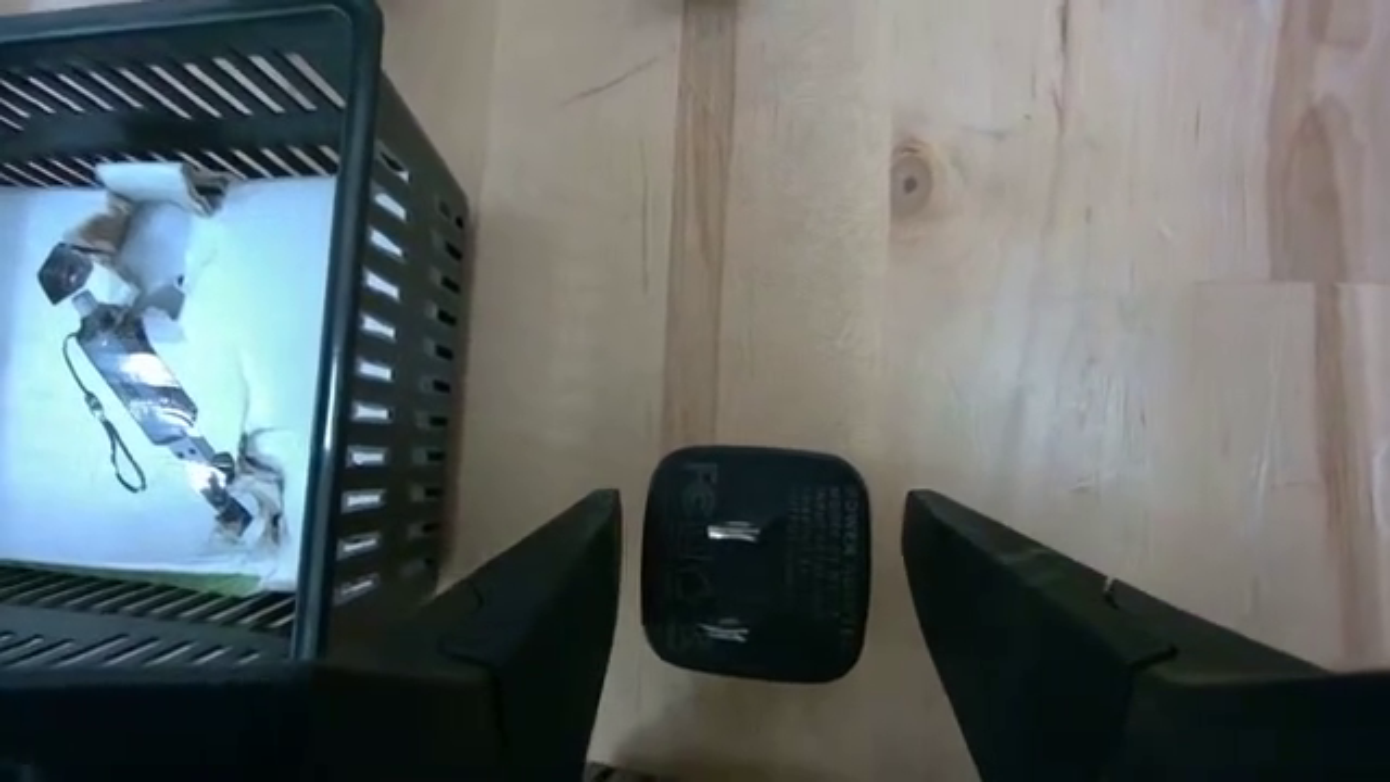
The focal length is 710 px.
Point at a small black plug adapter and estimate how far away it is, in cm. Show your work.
Position in the image: (759, 563)
Edge pixels: (748, 679), (765, 447)
Span in pixels = sqrt((765 - 748)**2 + (679 - 447)**2) = 233 px
Actual span ~ 3.2 cm
Depth = focal length * actual span / span in pixels = 710 * 3.2 / 233 = 9.8 cm
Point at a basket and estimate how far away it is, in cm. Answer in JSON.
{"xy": [198, 326], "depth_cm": 14.3}
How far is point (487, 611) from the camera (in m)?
0.066
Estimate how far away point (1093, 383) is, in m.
0.126
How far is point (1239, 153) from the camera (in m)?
0.124
